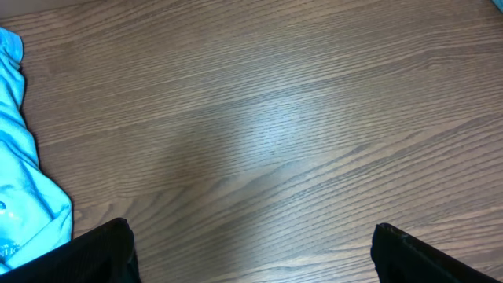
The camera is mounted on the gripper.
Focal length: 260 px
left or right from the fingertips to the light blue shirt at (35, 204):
left
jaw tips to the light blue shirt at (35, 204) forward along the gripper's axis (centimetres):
15.7
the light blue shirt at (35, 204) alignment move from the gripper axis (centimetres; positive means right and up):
[-24.9, -12.0]
